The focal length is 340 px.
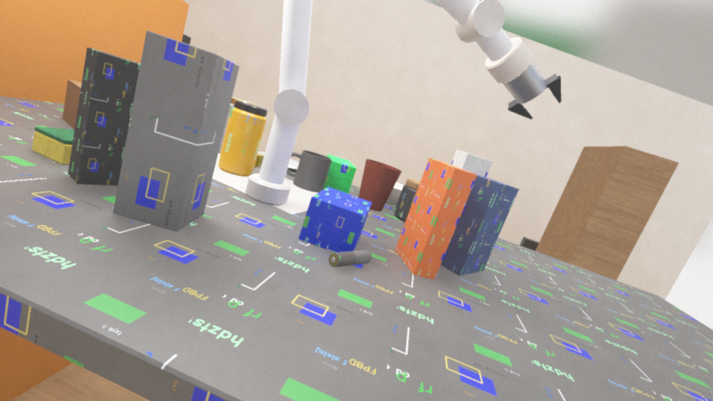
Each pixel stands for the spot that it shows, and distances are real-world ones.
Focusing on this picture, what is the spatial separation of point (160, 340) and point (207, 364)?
0.121 feet

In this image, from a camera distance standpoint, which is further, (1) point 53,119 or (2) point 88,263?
(1) point 53,119

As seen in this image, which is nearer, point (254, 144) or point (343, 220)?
point (343, 220)

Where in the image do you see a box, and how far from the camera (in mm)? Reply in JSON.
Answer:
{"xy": [434, 217], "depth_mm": 479}

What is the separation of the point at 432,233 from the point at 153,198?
1.143 ft

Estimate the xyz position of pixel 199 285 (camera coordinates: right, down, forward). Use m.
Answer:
(-0.138, 0.075, 0.302)

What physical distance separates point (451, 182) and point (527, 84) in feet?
1.003

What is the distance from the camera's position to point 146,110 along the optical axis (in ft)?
1.161

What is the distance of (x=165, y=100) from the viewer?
1.155 feet

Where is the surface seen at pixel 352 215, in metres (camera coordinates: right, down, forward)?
(-0.005, 0.020, 0.464)

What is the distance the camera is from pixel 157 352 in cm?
21.8

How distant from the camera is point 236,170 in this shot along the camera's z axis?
69.8cm

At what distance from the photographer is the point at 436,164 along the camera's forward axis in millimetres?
514

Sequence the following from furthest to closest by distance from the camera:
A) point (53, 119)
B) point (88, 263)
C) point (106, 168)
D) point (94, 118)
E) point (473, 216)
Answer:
1. point (53, 119)
2. point (473, 216)
3. point (106, 168)
4. point (94, 118)
5. point (88, 263)

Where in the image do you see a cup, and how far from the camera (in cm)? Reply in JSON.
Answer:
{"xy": [378, 183], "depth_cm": 78.7}

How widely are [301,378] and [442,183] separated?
1.071 ft

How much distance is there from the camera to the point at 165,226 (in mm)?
382

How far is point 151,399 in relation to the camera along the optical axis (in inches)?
8.47

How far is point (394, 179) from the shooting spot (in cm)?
79.6
